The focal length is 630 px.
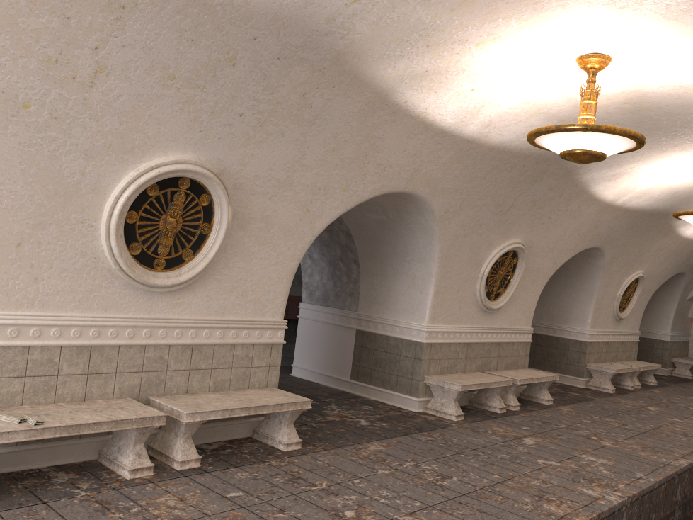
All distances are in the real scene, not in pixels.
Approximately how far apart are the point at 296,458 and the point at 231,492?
3.73 feet

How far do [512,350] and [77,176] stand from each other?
8.05m

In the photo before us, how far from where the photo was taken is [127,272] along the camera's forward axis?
5.30 meters

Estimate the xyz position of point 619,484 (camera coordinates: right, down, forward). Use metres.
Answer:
(2.80, 2.30, 6.43)

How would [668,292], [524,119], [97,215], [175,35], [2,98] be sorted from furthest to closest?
1. [668,292]
2. [524,119]
3. [97,215]
4. [175,35]
5. [2,98]

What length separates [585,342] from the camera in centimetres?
1330

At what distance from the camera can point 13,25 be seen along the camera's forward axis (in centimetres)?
393

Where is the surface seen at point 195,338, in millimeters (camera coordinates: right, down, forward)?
(-1440, 747, 5987)

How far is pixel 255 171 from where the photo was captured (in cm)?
587

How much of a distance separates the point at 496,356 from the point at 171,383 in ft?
20.2

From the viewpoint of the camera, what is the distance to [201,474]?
526 centimetres

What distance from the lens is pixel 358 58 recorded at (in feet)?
17.5

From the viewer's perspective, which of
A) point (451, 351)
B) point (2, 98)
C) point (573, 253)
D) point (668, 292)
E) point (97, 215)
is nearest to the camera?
point (2, 98)

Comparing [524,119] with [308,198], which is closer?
[308,198]

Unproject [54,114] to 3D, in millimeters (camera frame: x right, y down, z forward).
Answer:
(-2079, -1034, 4458)

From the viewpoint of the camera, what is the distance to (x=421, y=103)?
20.4 ft

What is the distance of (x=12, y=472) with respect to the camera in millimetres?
4808

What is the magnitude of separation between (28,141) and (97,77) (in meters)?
0.67

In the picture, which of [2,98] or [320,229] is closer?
[2,98]

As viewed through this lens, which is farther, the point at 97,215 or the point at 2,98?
the point at 97,215

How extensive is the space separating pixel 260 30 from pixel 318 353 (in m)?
6.33

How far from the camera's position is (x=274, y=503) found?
4.82m

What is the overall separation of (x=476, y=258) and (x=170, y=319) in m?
5.02
